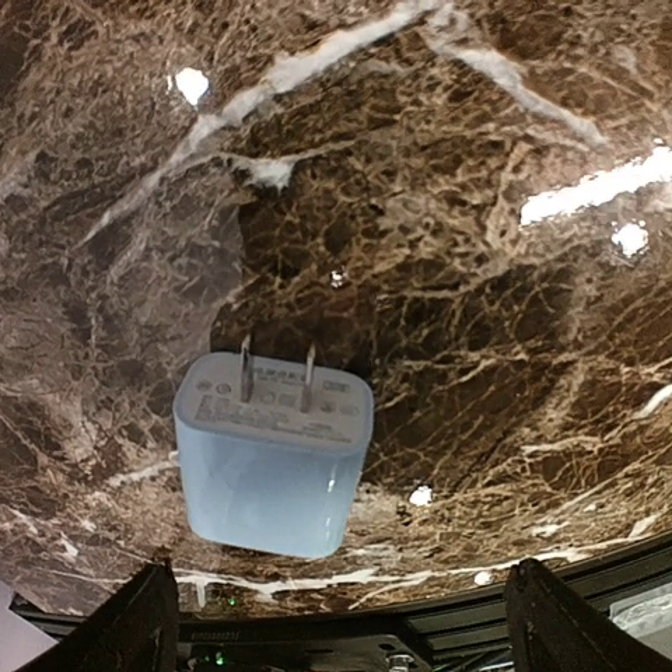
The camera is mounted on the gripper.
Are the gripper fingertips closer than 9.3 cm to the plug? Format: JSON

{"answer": true}

